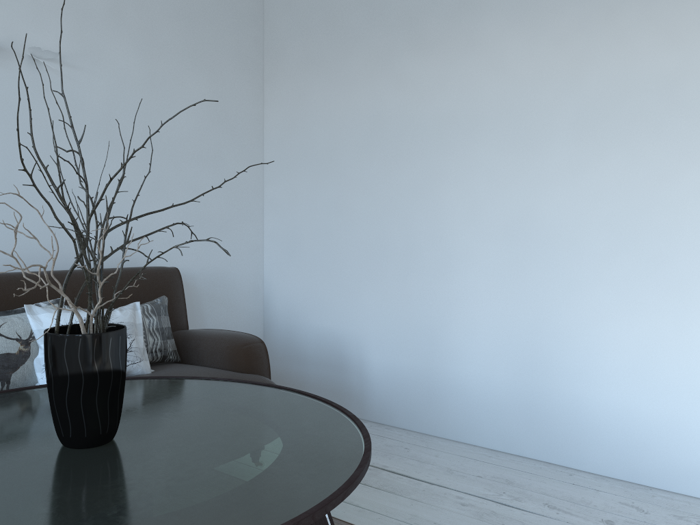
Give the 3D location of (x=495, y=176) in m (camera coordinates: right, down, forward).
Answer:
(0.66, -0.44, 2.76)

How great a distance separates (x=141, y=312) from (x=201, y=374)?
0.41m

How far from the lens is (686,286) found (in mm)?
2314

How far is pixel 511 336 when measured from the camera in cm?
274

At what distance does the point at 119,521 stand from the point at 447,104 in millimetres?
2380

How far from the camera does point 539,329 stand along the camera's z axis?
2.67 metres

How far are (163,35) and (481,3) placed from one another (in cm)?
156

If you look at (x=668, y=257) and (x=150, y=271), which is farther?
(x=150, y=271)

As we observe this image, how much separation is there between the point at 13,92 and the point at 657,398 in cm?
287

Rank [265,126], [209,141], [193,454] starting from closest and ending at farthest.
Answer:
[193,454] < [209,141] < [265,126]

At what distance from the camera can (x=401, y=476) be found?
251 centimetres

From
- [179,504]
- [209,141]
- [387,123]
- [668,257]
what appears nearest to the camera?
[179,504]

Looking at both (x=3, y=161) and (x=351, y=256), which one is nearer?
(x=3, y=161)

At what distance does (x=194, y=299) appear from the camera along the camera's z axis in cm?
326

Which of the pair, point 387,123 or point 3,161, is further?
point 387,123

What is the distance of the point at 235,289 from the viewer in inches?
138

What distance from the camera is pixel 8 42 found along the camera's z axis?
2453mm

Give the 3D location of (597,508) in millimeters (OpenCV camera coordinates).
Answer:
(909, 863, 2222)

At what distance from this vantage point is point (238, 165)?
11.4ft

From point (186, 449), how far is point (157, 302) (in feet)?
4.40

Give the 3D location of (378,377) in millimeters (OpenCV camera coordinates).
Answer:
(150, 545, 3198)

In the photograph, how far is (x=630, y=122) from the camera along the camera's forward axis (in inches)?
94.8

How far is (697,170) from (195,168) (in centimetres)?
234
